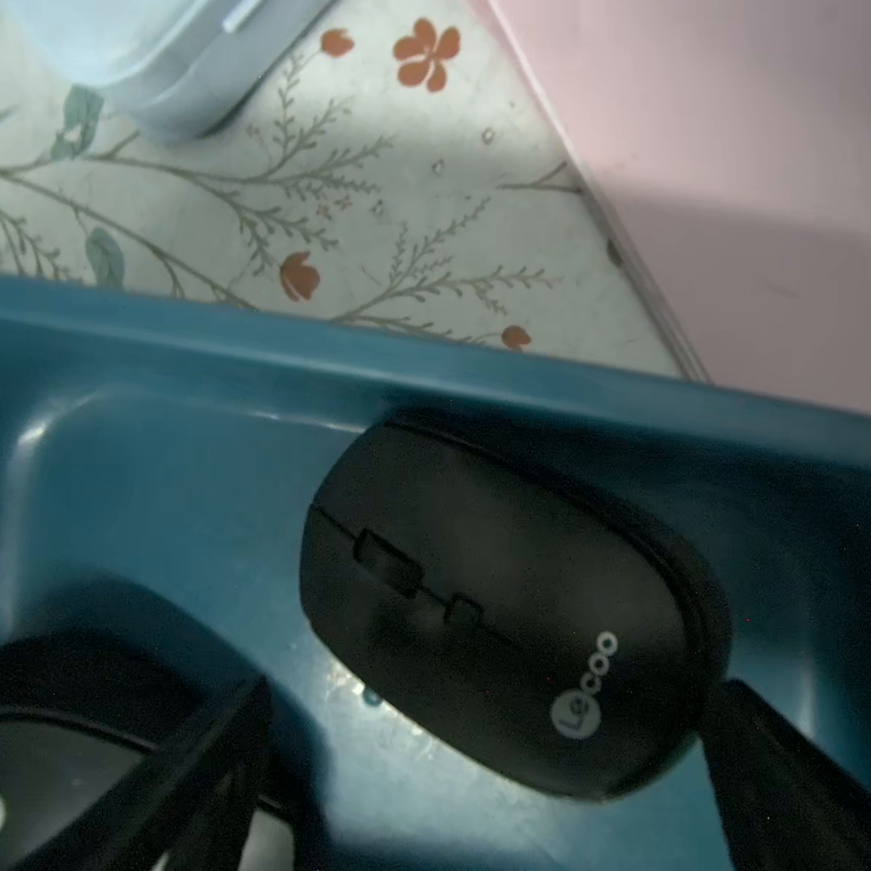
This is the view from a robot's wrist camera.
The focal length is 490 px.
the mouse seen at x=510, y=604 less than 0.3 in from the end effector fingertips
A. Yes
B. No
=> B.
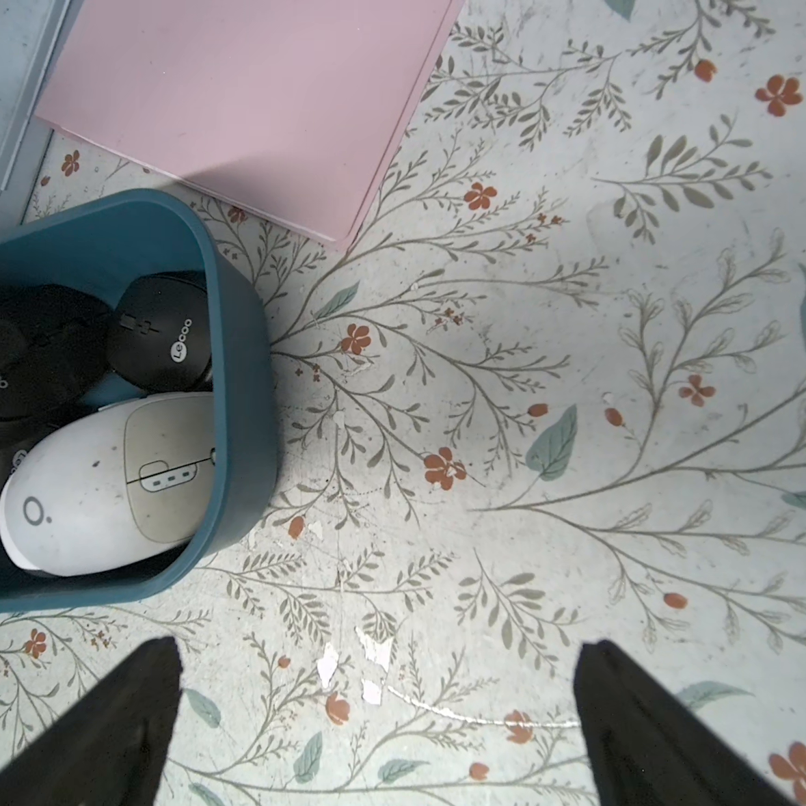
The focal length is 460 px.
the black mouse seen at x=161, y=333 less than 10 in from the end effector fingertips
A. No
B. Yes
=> B.
